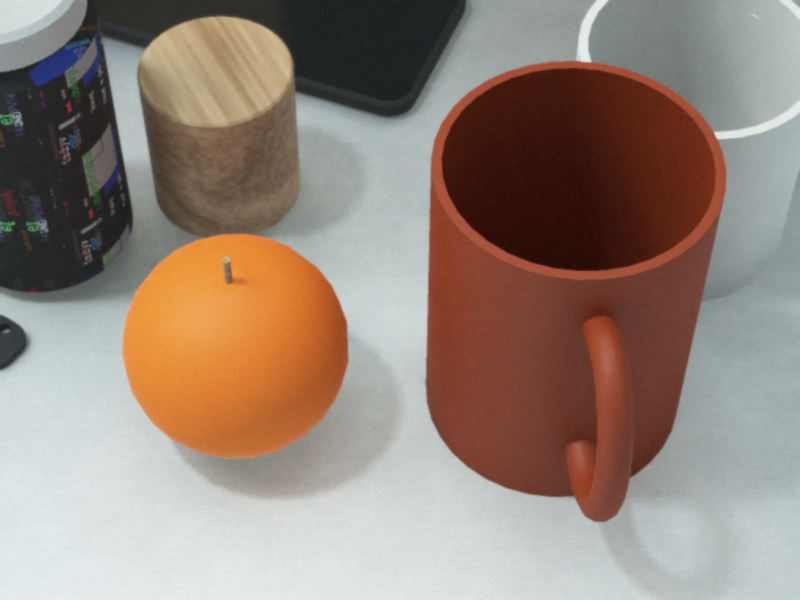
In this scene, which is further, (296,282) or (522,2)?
(522,2)

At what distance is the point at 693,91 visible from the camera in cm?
64.1

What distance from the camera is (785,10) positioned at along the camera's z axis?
59.0cm

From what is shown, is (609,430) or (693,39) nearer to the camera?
(609,430)

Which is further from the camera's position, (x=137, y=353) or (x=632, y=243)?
(x=632, y=243)

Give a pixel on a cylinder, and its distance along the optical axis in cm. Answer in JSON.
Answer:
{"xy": [221, 126], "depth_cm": 58.8}

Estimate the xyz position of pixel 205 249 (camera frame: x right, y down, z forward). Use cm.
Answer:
(-6.0, -1.6, 55.0)

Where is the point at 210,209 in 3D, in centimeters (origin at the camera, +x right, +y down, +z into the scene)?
(-6.6, -3.1, 62.1)

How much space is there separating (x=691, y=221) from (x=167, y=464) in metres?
0.18

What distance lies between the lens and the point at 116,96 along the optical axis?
26.68 inches

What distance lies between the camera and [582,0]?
711mm

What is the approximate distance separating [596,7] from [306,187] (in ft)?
0.42

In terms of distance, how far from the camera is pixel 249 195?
0.62 metres

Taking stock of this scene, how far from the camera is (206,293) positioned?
1.760 feet

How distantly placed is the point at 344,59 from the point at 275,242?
0.456ft

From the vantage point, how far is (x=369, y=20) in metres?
0.69

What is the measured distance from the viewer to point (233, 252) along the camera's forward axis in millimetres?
548

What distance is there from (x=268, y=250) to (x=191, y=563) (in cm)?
10.0
